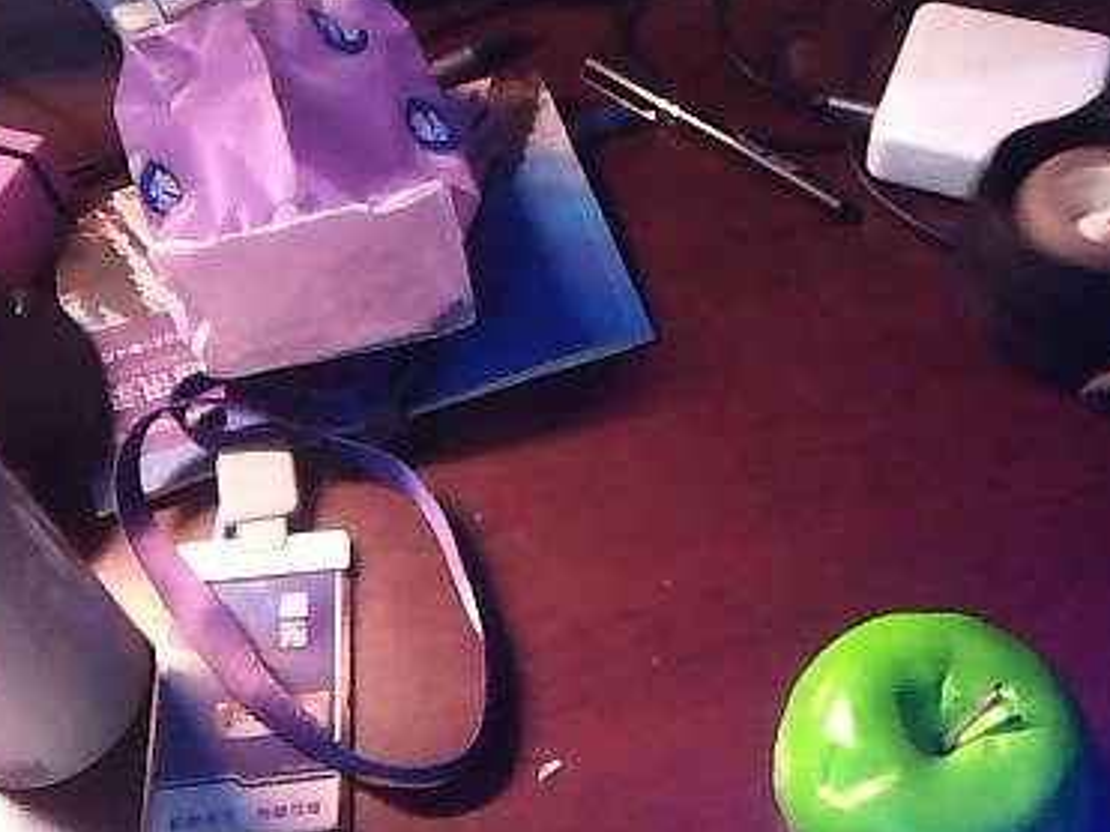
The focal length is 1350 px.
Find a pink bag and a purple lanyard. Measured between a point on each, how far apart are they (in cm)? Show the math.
Pink bag: pixel (291, 130), depth ≈ 44.6 cm
Purple lanyard: pixel (198, 405), depth ≈ 48.0 cm
Gap in the image plane ≈ 9.9 cm
Depth gap = 48.0 - 44.6 = 3.4 cm
Distance = √(gap in the image plane² + depth gap²) = √(9.9² + 3.4²) = 10.5 cm
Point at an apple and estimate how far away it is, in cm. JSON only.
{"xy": [928, 749], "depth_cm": 33.7}
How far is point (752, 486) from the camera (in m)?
0.464
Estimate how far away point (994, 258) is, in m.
0.325
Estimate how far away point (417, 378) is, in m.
0.488
